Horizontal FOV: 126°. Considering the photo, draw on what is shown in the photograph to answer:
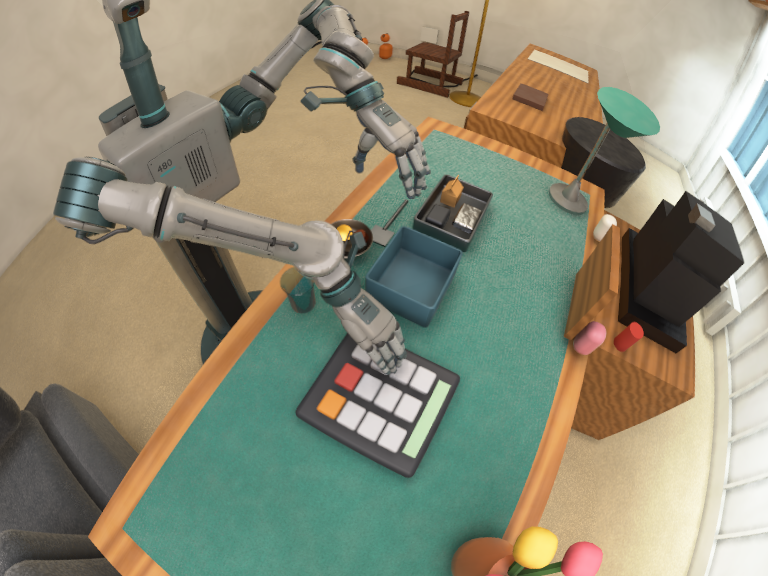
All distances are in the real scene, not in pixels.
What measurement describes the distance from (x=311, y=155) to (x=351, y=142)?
0.330m

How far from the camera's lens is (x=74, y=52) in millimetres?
1442

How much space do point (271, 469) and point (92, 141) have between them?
3.110 metres

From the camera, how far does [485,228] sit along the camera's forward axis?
0.886 m

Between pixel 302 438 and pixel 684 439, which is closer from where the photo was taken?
pixel 302 438

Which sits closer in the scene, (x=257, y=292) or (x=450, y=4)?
(x=257, y=292)

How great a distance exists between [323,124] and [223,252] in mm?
1909

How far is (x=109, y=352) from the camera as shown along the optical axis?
1.405 meters

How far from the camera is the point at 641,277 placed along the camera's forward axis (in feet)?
3.040

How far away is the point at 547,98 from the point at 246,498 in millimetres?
2040

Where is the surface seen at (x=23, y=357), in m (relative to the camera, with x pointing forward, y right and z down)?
(1.290, -2.216, 0.427)

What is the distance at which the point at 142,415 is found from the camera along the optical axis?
1.259 metres

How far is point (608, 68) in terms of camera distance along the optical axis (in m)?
2.570

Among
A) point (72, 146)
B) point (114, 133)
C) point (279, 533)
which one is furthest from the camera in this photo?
point (72, 146)

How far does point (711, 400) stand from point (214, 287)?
273.1cm

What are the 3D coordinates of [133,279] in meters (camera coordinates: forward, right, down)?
(1.664, -1.453, -0.049)

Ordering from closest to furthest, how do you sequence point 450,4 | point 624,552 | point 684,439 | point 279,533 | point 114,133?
1. point 279,533
2. point 114,133
3. point 624,552
4. point 684,439
5. point 450,4

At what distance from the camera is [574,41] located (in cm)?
256.0

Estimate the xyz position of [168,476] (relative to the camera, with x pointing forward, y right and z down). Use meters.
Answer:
(0.497, -0.401, 0.351)

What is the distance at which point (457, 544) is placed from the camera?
474 millimetres

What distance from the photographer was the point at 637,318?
0.898 metres

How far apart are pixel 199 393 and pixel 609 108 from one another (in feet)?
3.299

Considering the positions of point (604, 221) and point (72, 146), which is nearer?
point (604, 221)
